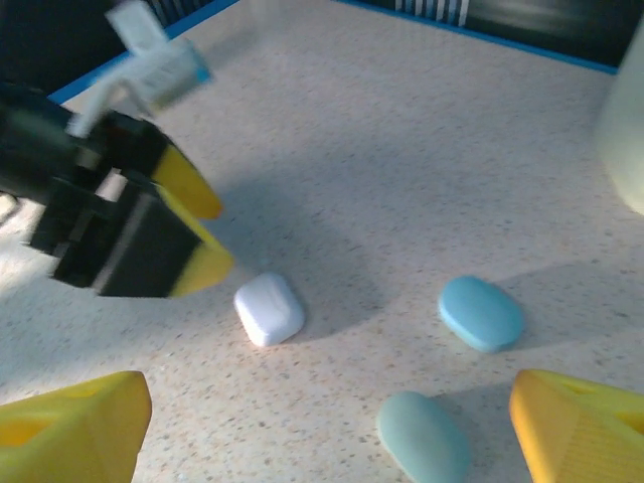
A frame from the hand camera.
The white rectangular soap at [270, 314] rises 0.021 meters from the work surface.
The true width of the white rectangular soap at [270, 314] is 0.045 meters.
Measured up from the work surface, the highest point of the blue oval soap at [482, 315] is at 0.026 meters.
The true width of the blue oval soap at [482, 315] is 0.058 meters.
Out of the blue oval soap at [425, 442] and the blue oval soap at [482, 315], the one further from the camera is the blue oval soap at [482, 315].
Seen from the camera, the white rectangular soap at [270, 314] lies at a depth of 0.302 meters.
